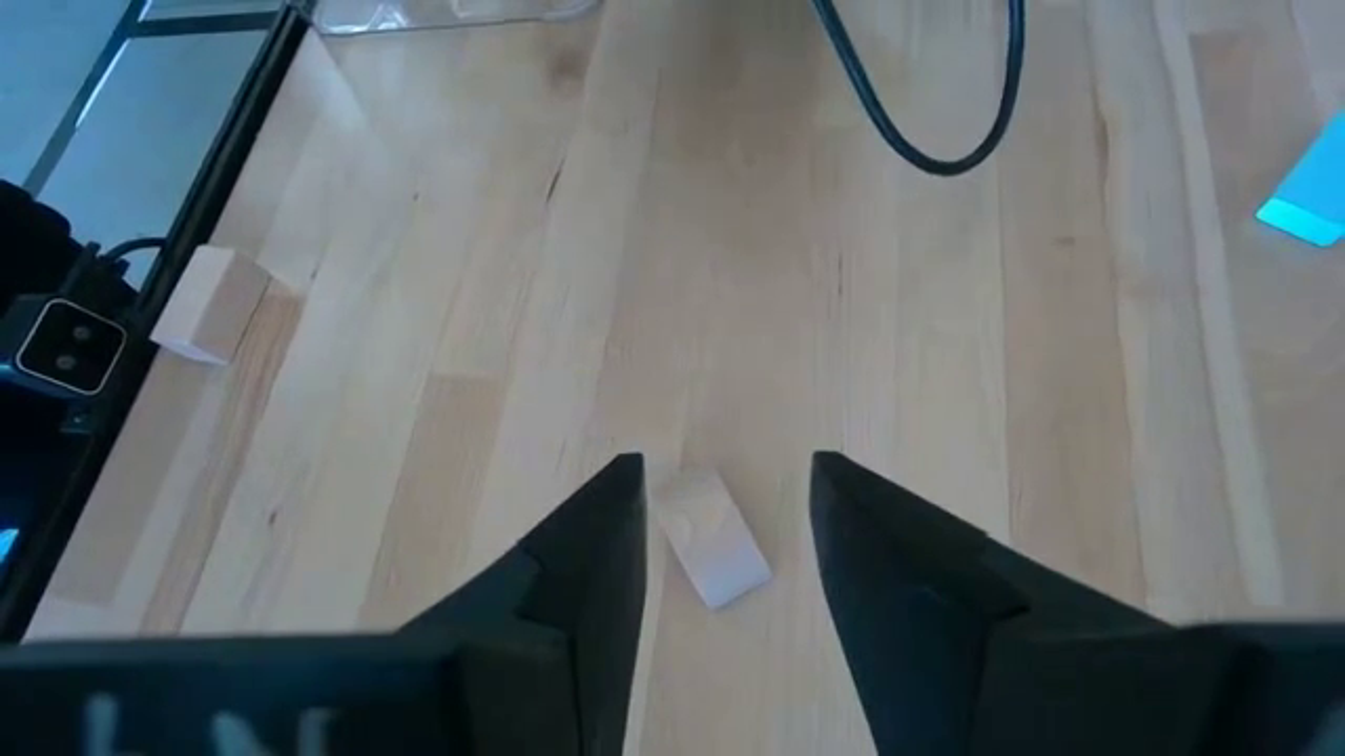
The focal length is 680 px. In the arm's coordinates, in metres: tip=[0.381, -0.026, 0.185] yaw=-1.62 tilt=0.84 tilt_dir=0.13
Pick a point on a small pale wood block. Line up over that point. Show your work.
Small pale wood block: pixel (709, 538)
Going straight down, the gripper lands at: (788, 629)
Gap right in the picture ≈ -0.029 m
Gap up in the picture ≈ 0.033 m
Picture right, in the arm's axes = (cos(yaw), sin(yaw)) = (cos(-1.62), sin(-1.62)) = (-0.049, -0.999)
Picture up, in the arm's axes = (-sin(yaw), cos(yaw)) = (0.999, -0.049)
Move = gap right × picture right + gap up × picture up = -0.029 × (-0.049, -0.999) + 0.033 × (0.999, -0.049) = (0.034, 0.027) m
New position = tip + move = (0.381, -0.026) + (0.034, 0.027) = (0.415, 0.001) m
Length of the move = √(0.034² + 0.027²) = 0.043 m
Lined up before the move (within 0.02 m)? 0.043 ≥ 0.02, so no
